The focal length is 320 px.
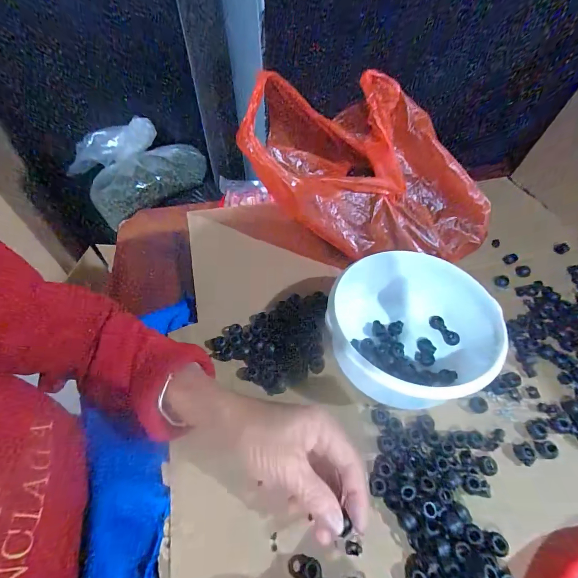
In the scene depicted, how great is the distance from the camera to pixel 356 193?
0.403 m

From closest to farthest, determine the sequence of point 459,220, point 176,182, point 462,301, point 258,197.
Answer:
point 462,301 → point 459,220 → point 258,197 → point 176,182

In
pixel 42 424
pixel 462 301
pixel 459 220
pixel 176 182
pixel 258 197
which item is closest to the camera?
pixel 42 424

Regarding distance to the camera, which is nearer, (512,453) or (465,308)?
(512,453)

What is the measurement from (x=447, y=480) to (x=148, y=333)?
0.302 m

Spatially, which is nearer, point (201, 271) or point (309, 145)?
point (309, 145)

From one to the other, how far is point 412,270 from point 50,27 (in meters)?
0.801

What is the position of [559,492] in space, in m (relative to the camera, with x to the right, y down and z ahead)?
(0.234, 0.176, 0.279)

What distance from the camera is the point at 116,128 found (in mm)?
812

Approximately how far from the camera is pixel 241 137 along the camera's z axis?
36.5 cm

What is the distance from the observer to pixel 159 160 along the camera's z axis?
0.845 m

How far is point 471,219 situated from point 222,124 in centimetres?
64.2

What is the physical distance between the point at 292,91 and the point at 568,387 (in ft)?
1.479

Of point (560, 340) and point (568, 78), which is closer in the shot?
point (560, 340)

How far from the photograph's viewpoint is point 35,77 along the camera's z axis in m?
0.703

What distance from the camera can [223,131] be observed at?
83.5 centimetres

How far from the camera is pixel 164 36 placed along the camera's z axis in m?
0.565

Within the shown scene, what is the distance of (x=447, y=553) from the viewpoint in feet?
0.806

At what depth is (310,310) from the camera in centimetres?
38.6

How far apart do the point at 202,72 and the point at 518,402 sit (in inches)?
29.39

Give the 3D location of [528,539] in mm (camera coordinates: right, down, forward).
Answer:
(193, 202, 261)

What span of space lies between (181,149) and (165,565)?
87.2 cm

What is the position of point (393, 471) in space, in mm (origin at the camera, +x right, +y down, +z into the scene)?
(92, 161, 285)
